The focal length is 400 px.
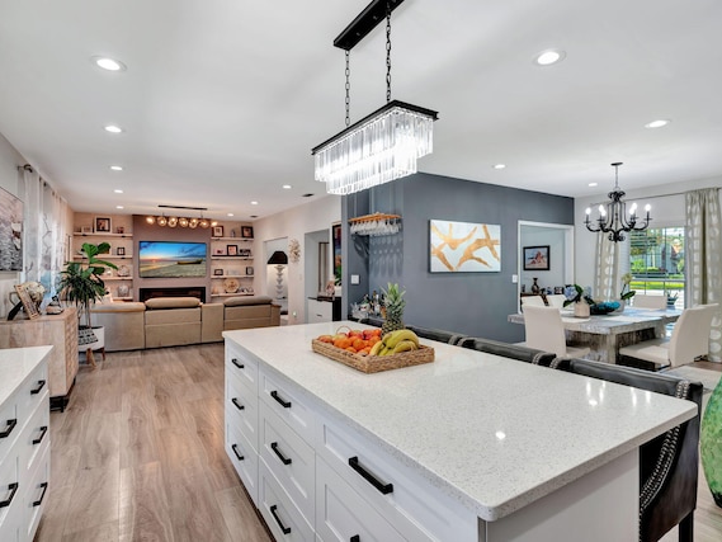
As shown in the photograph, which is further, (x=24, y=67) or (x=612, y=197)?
(x=612, y=197)

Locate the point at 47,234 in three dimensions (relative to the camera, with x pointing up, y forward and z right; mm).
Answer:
(472, 5187, -4008)

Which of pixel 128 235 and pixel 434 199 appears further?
pixel 128 235

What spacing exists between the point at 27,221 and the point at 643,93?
554cm

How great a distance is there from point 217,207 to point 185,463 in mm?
6035

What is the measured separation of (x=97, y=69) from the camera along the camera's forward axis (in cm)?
239

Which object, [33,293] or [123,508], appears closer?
[123,508]

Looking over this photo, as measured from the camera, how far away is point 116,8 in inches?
72.1

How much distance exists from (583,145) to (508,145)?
0.73 metres

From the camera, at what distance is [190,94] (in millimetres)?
2738

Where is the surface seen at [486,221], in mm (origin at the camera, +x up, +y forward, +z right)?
(696, 5625, 1767)

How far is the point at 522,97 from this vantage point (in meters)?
2.76

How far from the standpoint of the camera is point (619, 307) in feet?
14.2

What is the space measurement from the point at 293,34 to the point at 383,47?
469mm

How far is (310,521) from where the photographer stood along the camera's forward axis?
4.78 ft

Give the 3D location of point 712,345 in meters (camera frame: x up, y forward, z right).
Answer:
(-0.99, 5.25, 4.64)

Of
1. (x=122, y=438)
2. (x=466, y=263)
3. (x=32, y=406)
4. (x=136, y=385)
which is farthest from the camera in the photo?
(x=466, y=263)

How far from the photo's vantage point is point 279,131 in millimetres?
3473

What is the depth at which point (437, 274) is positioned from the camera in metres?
5.16

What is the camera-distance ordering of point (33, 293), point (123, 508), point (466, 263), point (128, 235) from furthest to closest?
1. point (128, 235)
2. point (466, 263)
3. point (33, 293)
4. point (123, 508)

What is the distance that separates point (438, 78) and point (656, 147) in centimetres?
283

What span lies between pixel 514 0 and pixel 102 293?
214 inches

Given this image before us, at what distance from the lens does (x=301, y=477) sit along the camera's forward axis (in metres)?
1.53
